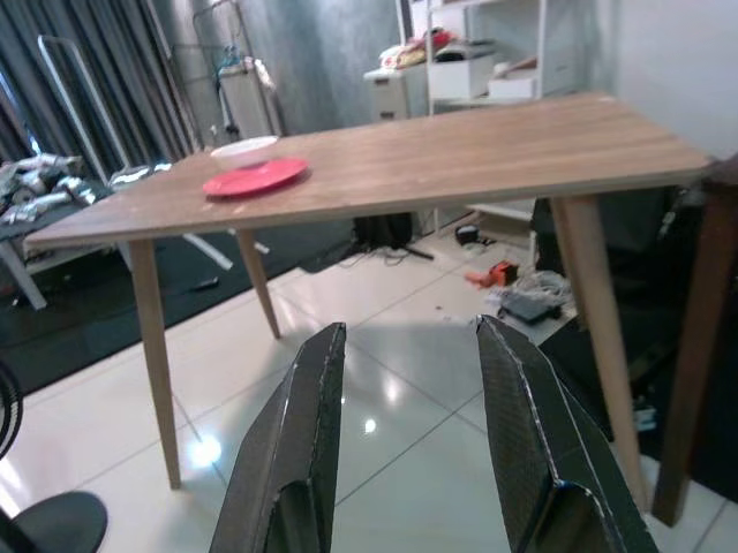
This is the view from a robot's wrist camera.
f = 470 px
Operator: Is a white bowl in the frame? (Y/N)
Robot: Y
Operator: how far away is the point at [565, 487] from the camera in this shot
Robot: About 2.6 inches
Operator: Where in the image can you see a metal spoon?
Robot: Not in view
Operator: Is the point at [488, 133] at less than 60 inches from the camera? (Y/N)
Robot: Y
